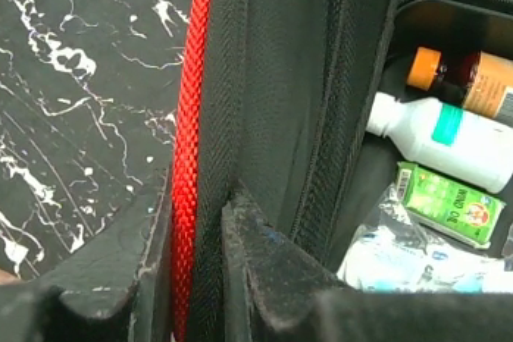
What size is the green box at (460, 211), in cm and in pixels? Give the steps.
Actual size ≈ 6.6 cm
Edge pixels: (397, 182), (495, 227)
Apparent size = √((495 − 397)² + (227 − 182)²) = 108 px
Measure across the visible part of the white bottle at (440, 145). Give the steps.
Actual size ≈ 4.4 cm
Edge pixels: (432, 168), (455, 106)
Apparent size = √((455 − 432)² + (168 − 106)²) = 66 px
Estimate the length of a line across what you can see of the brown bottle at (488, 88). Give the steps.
Actual size ≈ 4.0 cm
Edge pixels: (480, 113), (499, 57)
Apparent size = √((499 − 480)² + (113 − 57)²) = 59 px
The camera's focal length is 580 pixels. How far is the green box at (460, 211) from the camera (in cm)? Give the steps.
Depth = focal length × actual size / apparent size = 580 × 6.6 / 108 = 35.4 cm
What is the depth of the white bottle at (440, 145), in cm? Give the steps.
Depth = focal length × actual size / apparent size = 580 × 4.4 / 66 = 38.7 cm
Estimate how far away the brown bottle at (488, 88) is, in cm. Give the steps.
Depth = focal length × actual size / apparent size = 580 × 4.0 / 59 = 39.3 cm
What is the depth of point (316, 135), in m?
0.204
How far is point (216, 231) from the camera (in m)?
0.119
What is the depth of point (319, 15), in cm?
20.3
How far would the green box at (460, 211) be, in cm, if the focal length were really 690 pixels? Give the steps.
Depth = focal length × actual size / apparent size = 690 × 6.6 / 108 = 42.2 cm
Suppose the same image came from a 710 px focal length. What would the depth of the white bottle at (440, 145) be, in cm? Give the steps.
Depth = focal length × actual size / apparent size = 710 × 4.4 / 66 = 47.3 cm
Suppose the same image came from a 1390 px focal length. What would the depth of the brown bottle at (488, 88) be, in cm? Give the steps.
Depth = focal length × actual size / apparent size = 1390 × 4.0 / 59 = 94.2 cm
